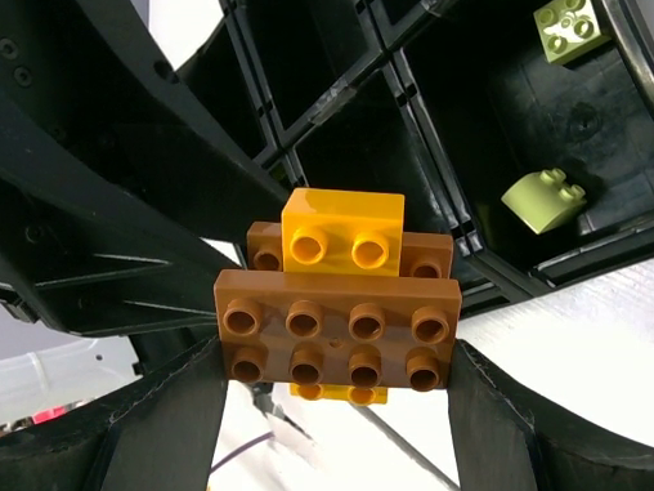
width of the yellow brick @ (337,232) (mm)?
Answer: around 30mm
